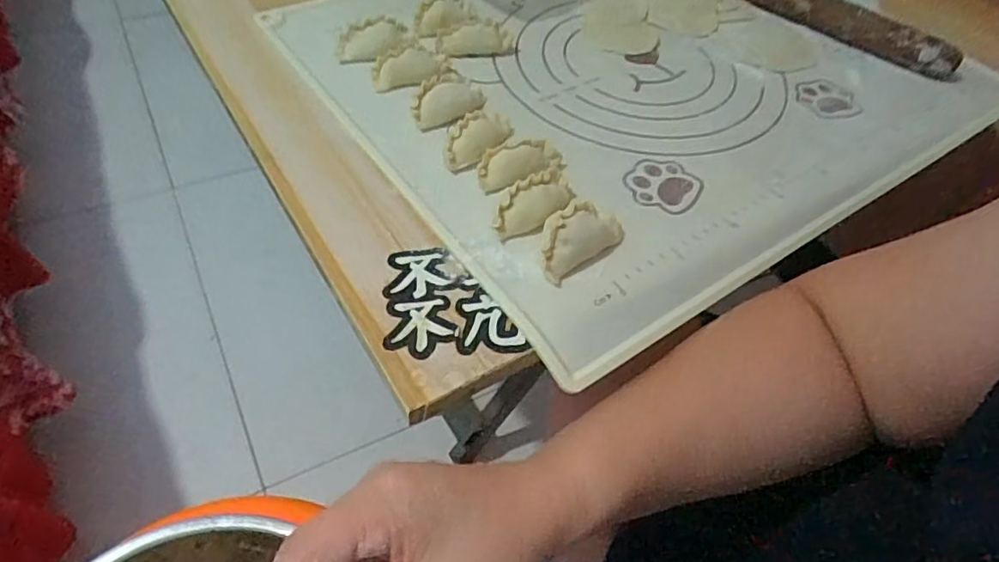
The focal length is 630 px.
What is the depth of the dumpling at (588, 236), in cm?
35.7
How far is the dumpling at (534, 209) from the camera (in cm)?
37.3
